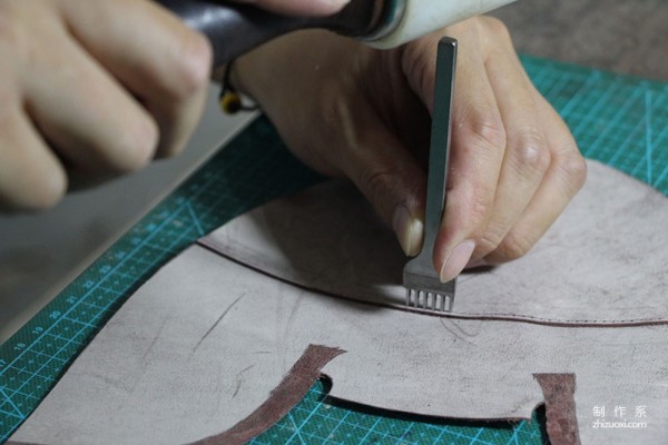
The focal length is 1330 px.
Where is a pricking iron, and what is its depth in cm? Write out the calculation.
Position in the image: (436, 184)
Edges: (425, 308), (448, 37)
Apparent span = √((448 − 425)² + (308 − 37)²) = 272 px
True span ≈ 10.0 cm
Depth = focal length × true span / apparent span = 1330 × 10.0 / 272 = 48.9 cm
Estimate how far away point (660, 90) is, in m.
0.67
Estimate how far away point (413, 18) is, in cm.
40.9
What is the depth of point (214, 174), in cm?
60.9
